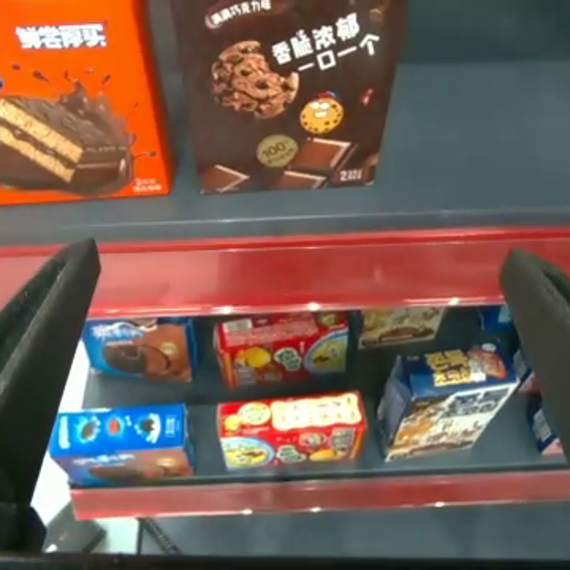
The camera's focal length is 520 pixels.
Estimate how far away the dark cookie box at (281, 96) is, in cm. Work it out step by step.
Real size ≈ 7.0 cm
Opposite edges: (187, 96), (390, 96)
Size in the image = 390 − 187 = 203 px
Distance = focal length × real size ÷ size in the image = 520 × 7.0 ÷ 203 = 17.9 cm
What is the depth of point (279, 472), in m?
0.464
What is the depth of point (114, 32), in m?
0.161
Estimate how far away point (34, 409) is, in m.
0.092
